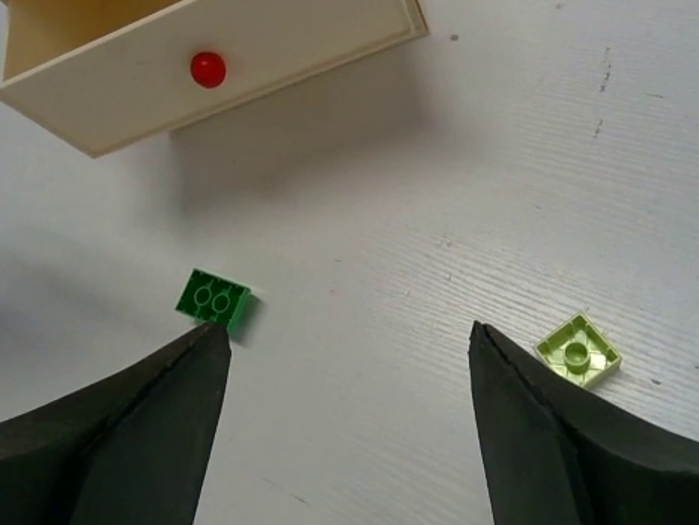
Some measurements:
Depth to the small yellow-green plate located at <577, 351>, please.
12.0 inches.
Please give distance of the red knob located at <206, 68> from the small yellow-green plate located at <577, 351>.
9.8 inches.
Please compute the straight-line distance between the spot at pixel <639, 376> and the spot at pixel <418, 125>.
8.4 inches.
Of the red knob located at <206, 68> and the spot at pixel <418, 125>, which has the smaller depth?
The red knob located at <206, 68>.
